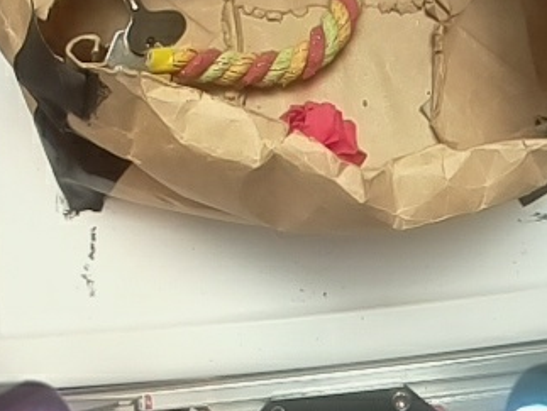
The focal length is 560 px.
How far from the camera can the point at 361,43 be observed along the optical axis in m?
0.312

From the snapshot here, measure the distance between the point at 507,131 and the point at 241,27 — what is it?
0.157 meters

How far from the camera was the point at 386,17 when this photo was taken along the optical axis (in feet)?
1.028

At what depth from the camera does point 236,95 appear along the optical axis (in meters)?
0.305

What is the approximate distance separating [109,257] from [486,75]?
0.233 metres

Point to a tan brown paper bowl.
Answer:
(271, 171)

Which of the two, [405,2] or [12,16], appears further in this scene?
[405,2]

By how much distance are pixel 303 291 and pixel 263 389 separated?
0.189 feet

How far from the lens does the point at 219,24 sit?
0.310 meters

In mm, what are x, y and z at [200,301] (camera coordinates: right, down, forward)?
(-40, 53, 306)

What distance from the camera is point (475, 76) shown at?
12.12 inches

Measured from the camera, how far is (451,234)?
1.010ft

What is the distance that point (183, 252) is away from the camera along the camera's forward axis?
0.309 metres

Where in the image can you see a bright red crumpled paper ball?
(324, 129)

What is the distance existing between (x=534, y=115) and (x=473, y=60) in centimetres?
4.5

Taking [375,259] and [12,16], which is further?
[375,259]

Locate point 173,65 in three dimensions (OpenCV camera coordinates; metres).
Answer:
(-0.051, -0.072, 0.285)

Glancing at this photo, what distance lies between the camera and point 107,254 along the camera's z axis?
310 millimetres
